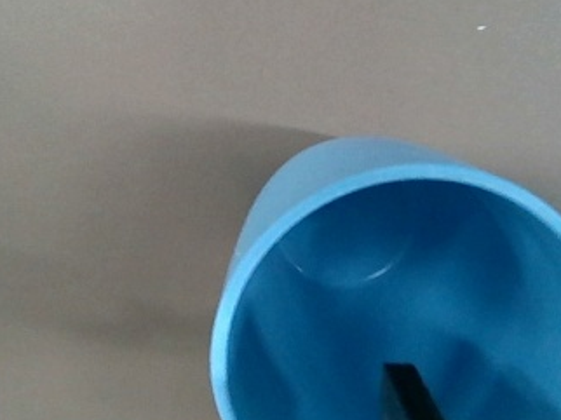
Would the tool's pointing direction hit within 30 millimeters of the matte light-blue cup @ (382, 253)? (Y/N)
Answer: N
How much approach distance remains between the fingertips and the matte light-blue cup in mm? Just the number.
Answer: 72
